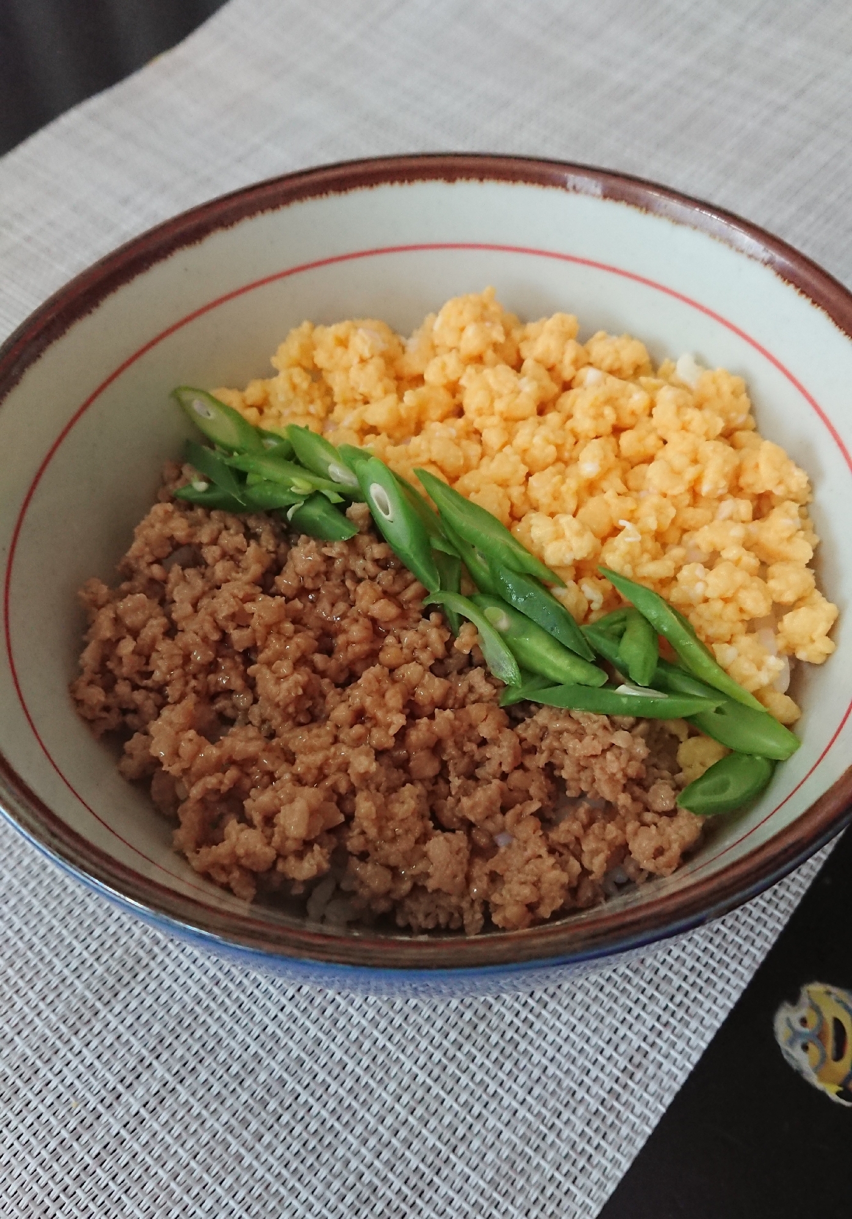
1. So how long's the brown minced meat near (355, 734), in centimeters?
11.5 cm.
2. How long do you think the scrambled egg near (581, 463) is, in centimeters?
11.7 cm.
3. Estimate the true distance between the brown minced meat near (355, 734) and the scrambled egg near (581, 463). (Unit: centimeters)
6.8 cm.
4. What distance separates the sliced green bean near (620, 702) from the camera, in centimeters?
23.8 cm.
